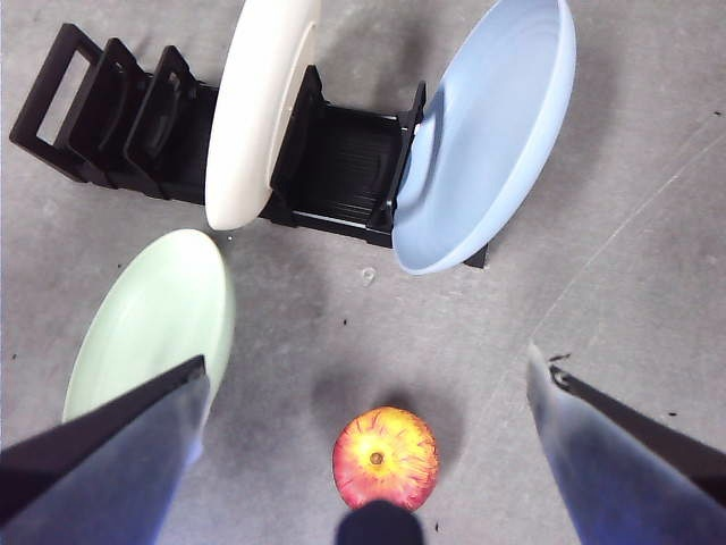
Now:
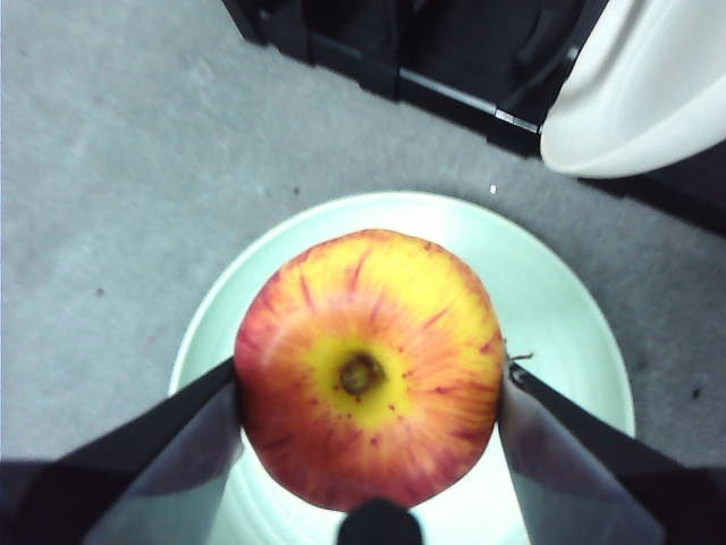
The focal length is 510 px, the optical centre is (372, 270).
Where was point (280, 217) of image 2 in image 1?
[112, 283]
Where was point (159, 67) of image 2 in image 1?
[24, 210]
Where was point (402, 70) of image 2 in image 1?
[160, 183]
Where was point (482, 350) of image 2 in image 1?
moved
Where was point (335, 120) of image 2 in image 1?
[135, 218]
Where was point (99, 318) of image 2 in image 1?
[16, 372]
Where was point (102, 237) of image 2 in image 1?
[9, 323]
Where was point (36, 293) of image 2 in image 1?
out of view
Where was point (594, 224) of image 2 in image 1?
[286, 243]
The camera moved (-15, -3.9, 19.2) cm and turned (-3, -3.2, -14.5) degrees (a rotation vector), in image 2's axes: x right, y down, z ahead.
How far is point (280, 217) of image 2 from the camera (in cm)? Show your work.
Match in image 1: (112, 283)
Lens distortion: small
Corrected for the turn = (112, 283) rotated by (3, 3.2, 14.5) degrees = (154, 196)
Shift in x = 154 - 280 = -126 px
Pixels from centre = 154 - 372 = -218 px
Depth = (focal length × move right - pixels from centre × move ahead) / shift = (510 × (-15) - (-218) × 19.2) / (-126) = (-7650 - (-4185.6)) / (-126) = -3464.4 / (-126) = 27.5 cm
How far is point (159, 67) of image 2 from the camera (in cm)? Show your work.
Match in image 1: (24, 210)
Lens distortion: small
Corrected for the turn = (24, 210) rotated by (3, 3.2, 14.5) degrees = (89, 105)
Shift in x = 89 - 159 = -70 px
Pixels from centre = 89 - 372 = -283 px
Depth = (focal length × move right - pixels from centre × move ahead) / shift = (510 × (-15) - (-283) × 19.2) / (-70) = (-7650 - (-5433.6)) / (-70) = -2216.4 / (-70) = 31.7 cm
